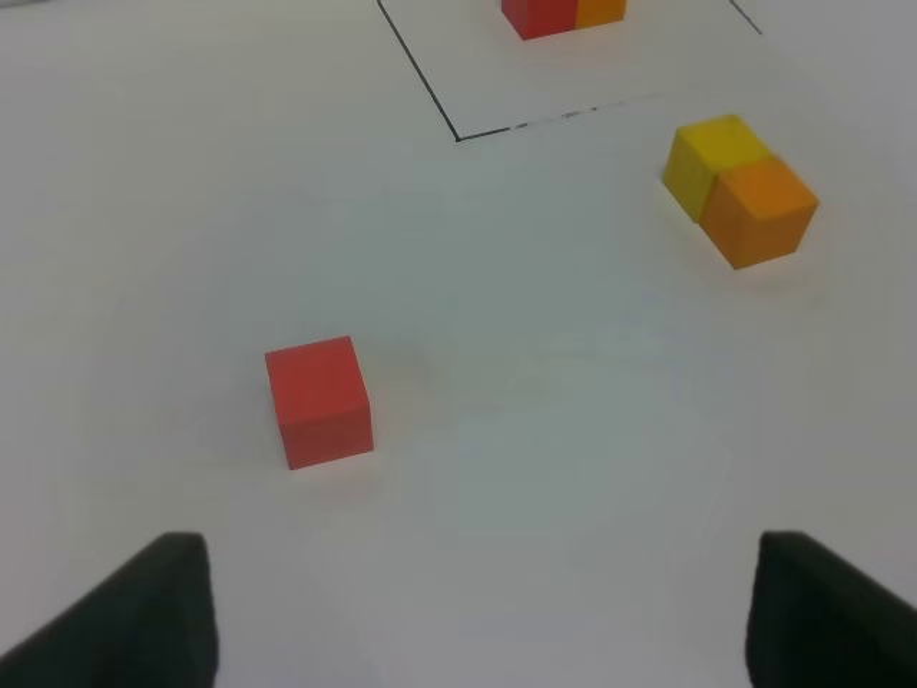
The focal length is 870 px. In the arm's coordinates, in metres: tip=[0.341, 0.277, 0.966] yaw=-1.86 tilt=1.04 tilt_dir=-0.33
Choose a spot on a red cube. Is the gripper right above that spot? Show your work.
Red cube: pixel (320, 403)
Going straight down, the gripper lands: below the picture
Gap right in the picture ≈ -0.051 m
Gap up in the picture ≈ 0.156 m
Picture right, in the arm's axes = (cos(yaw), sin(yaw)) = (cos(-1.86), sin(-1.86)) = (-0.285, -0.958)
Picture up, in the arm's axes = (-sin(yaw), cos(yaw)) = (0.958, -0.285)
Move = gap right · picture right + gap up · picture up = -0.051 · (-0.285, -0.958) + 0.156 · (0.958, -0.285) = (0.164, 0.004) m
Target = tip + move = (0.341, 0.277) + (0.164, 0.004) = (0.505, 0.281) m
Distance to move = √(0.164² + 0.004²) = 0.164 m
Lined up (within 0.02 m)? 0.164 ≥ 0.02, so no
